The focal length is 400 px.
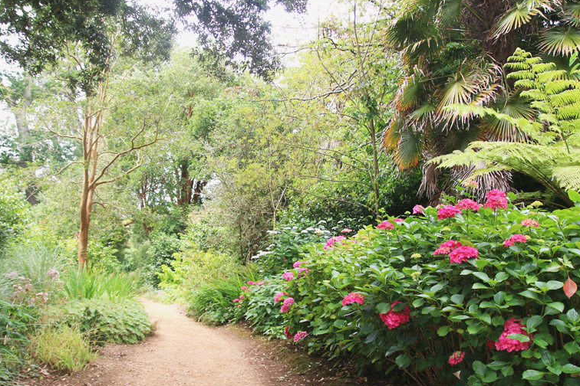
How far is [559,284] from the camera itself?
1616 mm

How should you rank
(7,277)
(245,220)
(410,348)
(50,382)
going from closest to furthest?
(410,348)
(50,382)
(7,277)
(245,220)

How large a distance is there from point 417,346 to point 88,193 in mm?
8980

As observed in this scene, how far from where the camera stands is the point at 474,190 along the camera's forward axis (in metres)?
5.50

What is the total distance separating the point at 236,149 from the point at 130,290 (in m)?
4.45

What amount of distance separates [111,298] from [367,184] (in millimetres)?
4351

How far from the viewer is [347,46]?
6.16 metres

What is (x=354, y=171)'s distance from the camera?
7185 millimetres

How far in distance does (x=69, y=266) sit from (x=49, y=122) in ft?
16.0

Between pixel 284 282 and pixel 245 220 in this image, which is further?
pixel 245 220

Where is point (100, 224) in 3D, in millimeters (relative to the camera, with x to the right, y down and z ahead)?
(-6795, 1120, 14316)

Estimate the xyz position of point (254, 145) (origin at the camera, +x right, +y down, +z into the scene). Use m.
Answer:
(-0.84, -1.09, 9.49)

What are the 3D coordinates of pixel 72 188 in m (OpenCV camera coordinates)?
(-6.54, -0.12, 12.06)

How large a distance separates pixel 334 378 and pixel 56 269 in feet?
14.0

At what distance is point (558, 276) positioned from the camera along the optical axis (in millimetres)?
1761

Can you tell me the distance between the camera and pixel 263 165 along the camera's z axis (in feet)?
28.1

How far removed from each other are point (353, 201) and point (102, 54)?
13.5 feet

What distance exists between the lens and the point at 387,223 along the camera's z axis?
2.48 meters

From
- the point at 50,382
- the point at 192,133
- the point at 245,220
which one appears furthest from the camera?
the point at 192,133

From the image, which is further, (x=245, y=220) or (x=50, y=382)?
(x=245, y=220)

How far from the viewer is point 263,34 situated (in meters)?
5.20

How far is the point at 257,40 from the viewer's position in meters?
5.18

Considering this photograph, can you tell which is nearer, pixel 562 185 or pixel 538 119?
pixel 562 185
